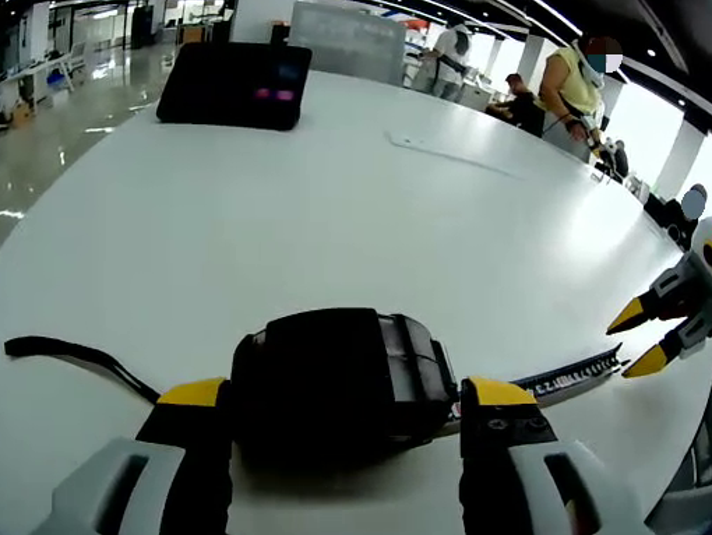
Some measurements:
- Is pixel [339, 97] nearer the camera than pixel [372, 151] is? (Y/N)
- N
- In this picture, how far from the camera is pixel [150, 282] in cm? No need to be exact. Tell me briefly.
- Along the camera's viewing axis, pixel [150, 282] is 17 centimeters out.
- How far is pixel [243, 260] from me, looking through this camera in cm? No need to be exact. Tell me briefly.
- The camera's distance to pixel [243, 260] comes out to 21 centimeters.
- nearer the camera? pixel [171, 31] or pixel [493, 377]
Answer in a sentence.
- Of pixel [171, 31] and pixel [493, 377], nearest the camera position is pixel [493, 377].
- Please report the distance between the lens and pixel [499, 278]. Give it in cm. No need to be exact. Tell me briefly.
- The depth of pixel [499, 278] is 27 centimeters.
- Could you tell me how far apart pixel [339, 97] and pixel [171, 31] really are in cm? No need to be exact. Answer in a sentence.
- Measured point to point, pixel [339, 97] and pixel [171, 31] are 585 centimeters apart.
